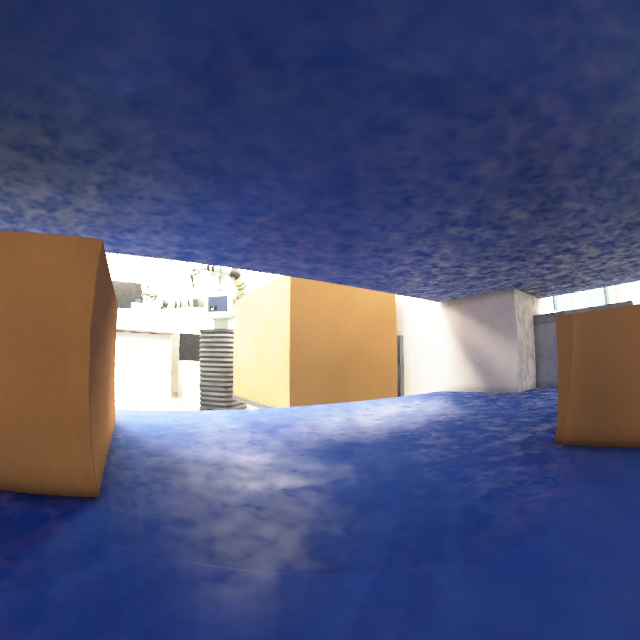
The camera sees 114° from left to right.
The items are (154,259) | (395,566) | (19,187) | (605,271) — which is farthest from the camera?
(154,259)

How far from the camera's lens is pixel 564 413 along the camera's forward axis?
413mm

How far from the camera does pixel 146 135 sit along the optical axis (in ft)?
1.23

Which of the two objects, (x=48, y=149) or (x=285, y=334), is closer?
(x=48, y=149)

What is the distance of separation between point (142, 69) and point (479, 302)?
156.1 cm

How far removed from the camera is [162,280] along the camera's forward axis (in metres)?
6.13

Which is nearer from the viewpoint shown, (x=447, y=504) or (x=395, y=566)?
(x=395, y=566)

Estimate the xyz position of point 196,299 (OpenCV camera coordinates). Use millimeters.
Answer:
(-1039, -172, 2576)

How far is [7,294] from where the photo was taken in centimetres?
22.2

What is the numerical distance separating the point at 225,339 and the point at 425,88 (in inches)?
91.65

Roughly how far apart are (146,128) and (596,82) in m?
0.61

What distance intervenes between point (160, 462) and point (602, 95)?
0.81 metres

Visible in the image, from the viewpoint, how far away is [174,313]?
620.7 centimetres

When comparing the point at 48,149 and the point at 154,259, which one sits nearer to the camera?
the point at 48,149

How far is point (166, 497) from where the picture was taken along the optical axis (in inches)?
11.36

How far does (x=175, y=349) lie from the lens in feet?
20.13

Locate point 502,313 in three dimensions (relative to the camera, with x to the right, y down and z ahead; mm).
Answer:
(847, -30, 1334)

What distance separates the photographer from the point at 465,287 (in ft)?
4.32

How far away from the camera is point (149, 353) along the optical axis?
1.72m

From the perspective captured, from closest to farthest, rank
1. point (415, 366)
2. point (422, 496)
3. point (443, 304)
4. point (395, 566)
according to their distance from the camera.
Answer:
point (395, 566)
point (422, 496)
point (443, 304)
point (415, 366)

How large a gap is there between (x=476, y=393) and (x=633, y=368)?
109.5 centimetres

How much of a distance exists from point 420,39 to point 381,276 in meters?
0.96

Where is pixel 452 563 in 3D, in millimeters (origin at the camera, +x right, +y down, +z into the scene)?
(97, 178, 175)
